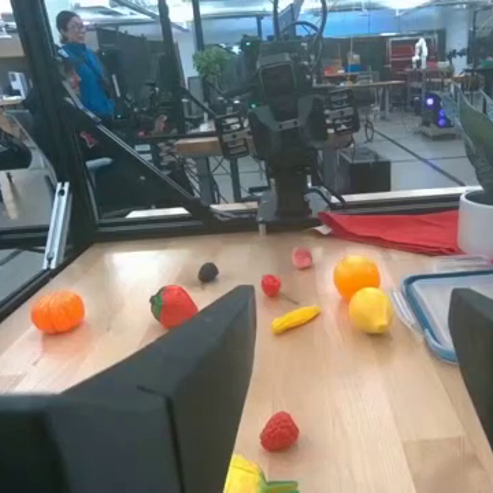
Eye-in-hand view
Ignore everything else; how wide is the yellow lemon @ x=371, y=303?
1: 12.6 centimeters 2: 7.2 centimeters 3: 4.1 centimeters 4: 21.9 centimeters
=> 3: 4.1 centimeters
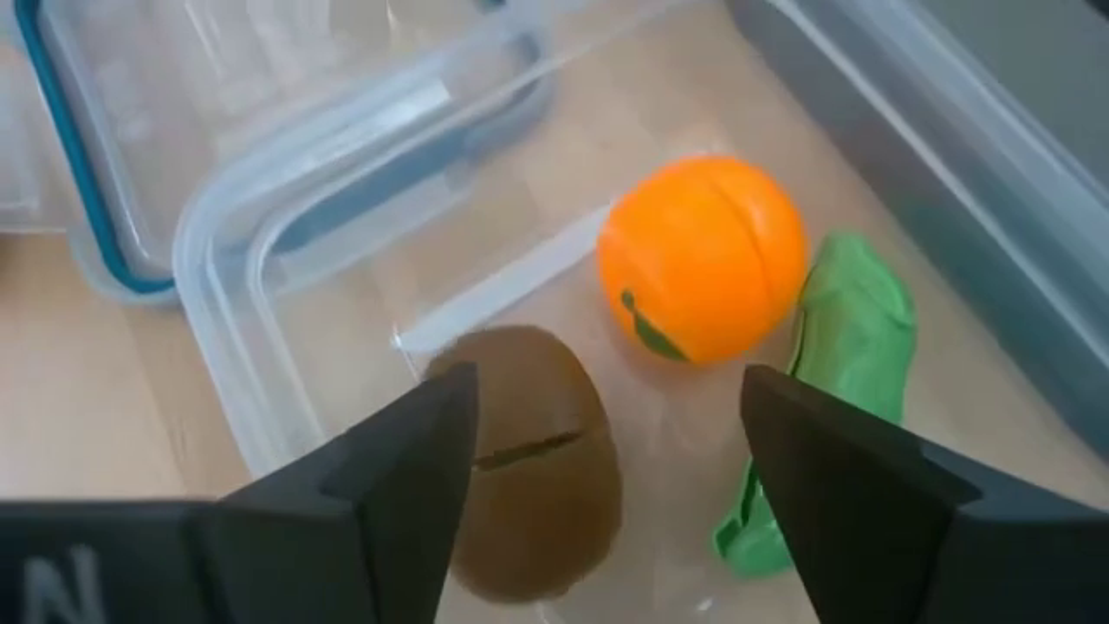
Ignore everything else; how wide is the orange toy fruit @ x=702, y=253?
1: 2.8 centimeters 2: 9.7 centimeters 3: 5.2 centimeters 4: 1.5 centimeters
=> 3: 5.2 centimeters
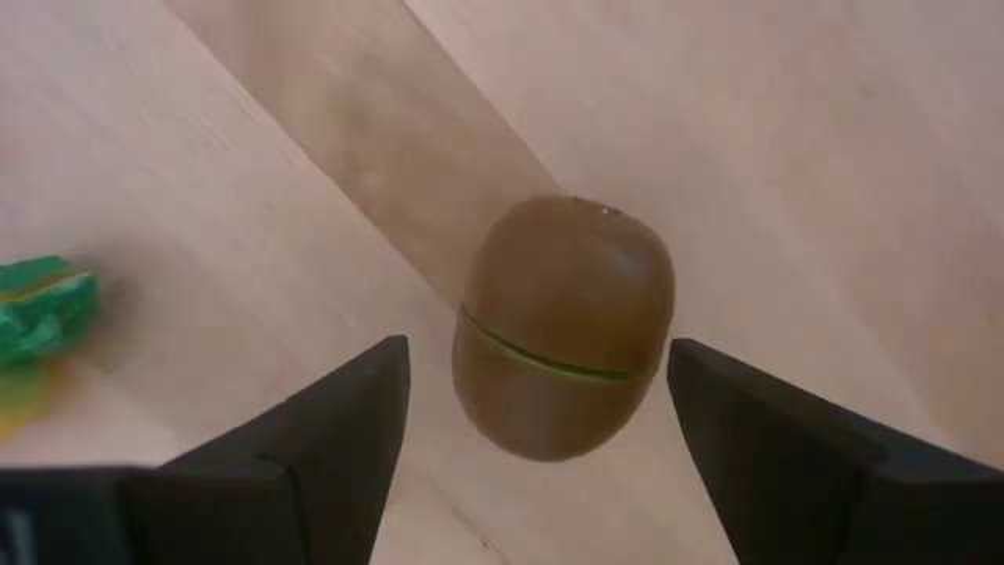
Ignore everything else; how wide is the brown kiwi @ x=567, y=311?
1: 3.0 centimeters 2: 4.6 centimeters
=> 2: 4.6 centimeters
